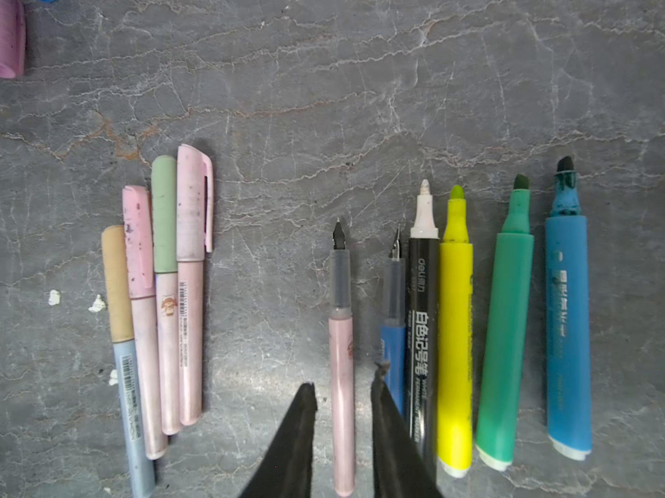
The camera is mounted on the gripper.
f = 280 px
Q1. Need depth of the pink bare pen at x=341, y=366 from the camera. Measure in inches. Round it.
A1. ~5 inches

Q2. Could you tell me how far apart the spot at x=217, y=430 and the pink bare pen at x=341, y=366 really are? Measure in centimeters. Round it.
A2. ~8 centimeters

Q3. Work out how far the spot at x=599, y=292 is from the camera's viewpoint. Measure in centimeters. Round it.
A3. ~13 centimeters

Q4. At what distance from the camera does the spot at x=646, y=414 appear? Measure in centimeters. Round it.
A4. ~13 centimeters

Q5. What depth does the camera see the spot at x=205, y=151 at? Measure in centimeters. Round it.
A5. ~16 centimeters

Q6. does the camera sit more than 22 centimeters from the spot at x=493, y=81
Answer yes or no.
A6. no

